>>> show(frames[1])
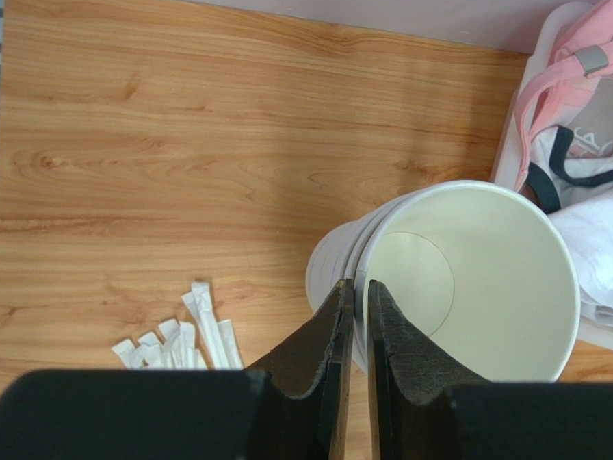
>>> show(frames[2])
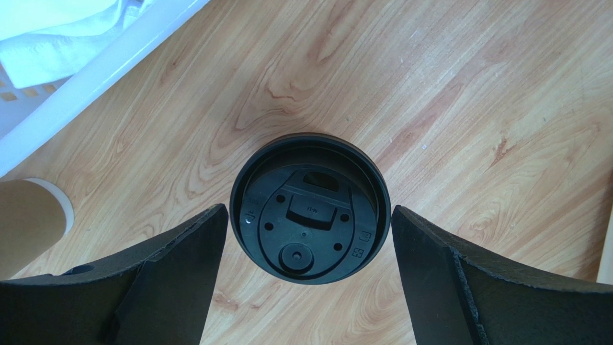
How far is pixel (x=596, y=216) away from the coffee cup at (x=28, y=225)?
About 45.7 centimetres.

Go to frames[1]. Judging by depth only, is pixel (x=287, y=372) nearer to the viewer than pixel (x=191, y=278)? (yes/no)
Yes.

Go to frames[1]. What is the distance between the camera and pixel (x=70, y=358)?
About 39.0 centimetres.

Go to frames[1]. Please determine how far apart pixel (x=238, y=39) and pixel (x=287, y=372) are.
About 39.6 centimetres.

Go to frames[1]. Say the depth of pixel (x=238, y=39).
About 41.3 centimetres.

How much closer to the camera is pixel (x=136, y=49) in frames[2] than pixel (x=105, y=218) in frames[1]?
25.9 centimetres.

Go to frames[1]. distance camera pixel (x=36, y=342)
About 38.8 centimetres.

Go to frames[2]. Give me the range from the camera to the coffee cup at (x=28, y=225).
About 24.0 centimetres.

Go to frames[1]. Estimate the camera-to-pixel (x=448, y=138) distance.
About 43.2 centimetres.

